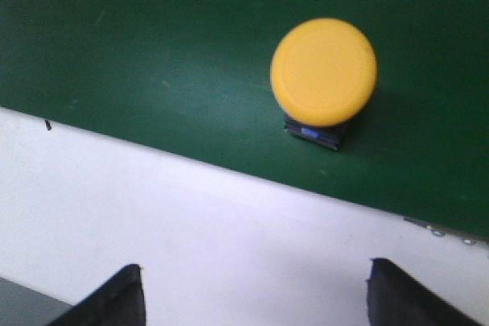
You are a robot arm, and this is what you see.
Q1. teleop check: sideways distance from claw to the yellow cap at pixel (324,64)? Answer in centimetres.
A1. 2.2 cm right.

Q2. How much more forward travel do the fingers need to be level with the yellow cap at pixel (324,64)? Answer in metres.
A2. ~0.052 m.

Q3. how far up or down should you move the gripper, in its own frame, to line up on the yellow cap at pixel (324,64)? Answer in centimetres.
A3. 6.1 cm up.

